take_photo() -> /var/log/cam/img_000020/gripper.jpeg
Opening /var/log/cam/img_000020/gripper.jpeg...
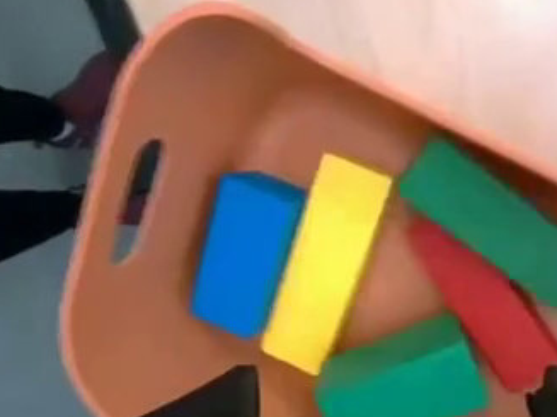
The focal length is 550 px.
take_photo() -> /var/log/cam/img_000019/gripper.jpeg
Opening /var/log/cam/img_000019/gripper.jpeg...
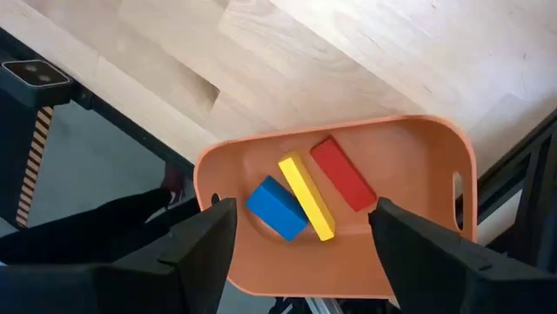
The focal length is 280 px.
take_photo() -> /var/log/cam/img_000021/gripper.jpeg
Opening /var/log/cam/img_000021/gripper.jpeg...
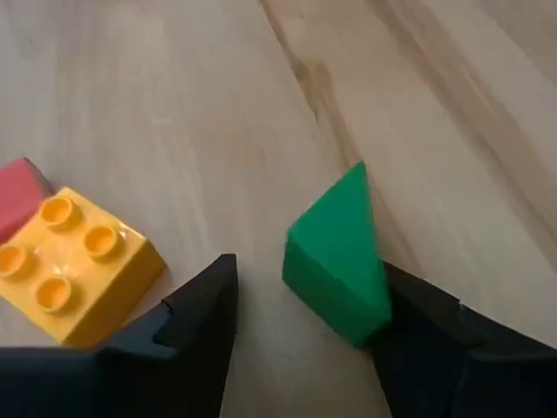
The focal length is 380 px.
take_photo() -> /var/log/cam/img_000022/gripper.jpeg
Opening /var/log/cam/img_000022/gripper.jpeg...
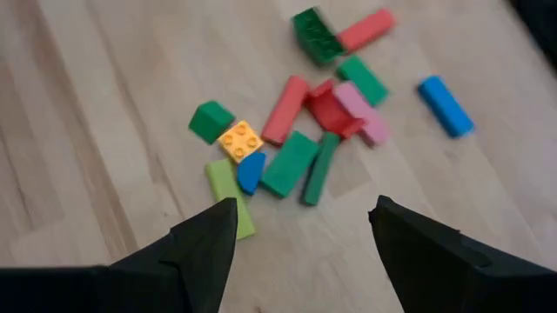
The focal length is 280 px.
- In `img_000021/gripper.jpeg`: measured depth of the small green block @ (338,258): 8.8 cm.
